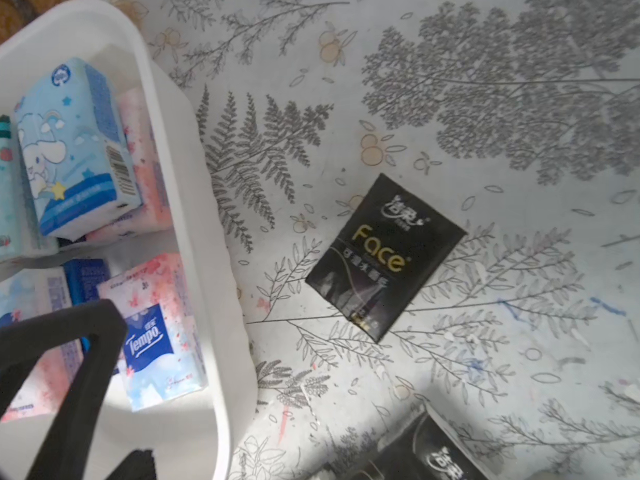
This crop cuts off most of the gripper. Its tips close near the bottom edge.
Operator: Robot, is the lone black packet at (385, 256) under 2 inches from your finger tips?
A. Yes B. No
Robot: B
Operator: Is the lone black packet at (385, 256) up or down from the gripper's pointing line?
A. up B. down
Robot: A
